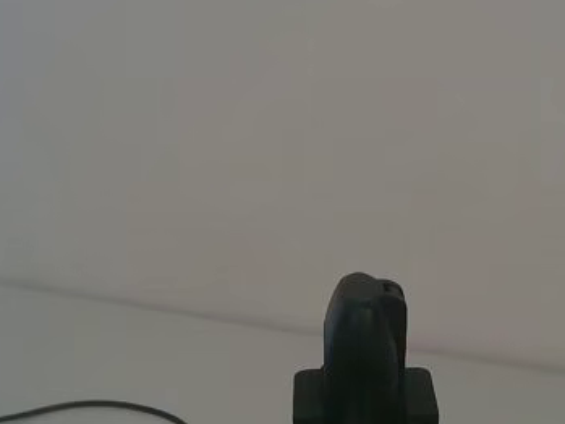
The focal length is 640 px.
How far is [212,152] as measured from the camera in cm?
63.4

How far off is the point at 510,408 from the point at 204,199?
35.2 cm

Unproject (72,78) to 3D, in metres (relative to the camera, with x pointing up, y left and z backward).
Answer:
(0.132, 0.208, -0.663)

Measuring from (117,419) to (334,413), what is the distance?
1.408 ft

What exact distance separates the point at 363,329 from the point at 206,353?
0.50 metres

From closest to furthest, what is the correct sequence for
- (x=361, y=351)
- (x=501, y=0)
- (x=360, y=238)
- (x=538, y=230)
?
1. (x=361, y=351)
2. (x=501, y=0)
3. (x=538, y=230)
4. (x=360, y=238)

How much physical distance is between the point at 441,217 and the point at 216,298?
0.853 ft

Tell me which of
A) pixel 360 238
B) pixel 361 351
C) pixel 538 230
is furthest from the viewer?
pixel 360 238

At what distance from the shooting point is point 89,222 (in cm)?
71.5

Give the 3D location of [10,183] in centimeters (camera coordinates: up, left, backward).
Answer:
(3.0, 30.1, -73.7)

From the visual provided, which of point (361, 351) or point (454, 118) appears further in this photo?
point (454, 118)

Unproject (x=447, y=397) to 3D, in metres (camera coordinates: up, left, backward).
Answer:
(-0.160, -0.142, -0.529)

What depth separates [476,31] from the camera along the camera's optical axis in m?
0.51

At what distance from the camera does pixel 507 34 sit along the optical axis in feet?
1.66

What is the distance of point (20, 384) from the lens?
1.942 ft

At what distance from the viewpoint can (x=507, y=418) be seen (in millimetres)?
494

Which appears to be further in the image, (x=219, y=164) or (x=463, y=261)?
(x=219, y=164)

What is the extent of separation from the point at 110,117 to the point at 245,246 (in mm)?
186

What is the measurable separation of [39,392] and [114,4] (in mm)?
364

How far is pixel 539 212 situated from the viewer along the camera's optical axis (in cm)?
53.9

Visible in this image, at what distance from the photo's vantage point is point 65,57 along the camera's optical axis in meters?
0.66

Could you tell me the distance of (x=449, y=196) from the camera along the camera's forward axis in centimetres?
56.3

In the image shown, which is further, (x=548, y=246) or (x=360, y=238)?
(x=360, y=238)
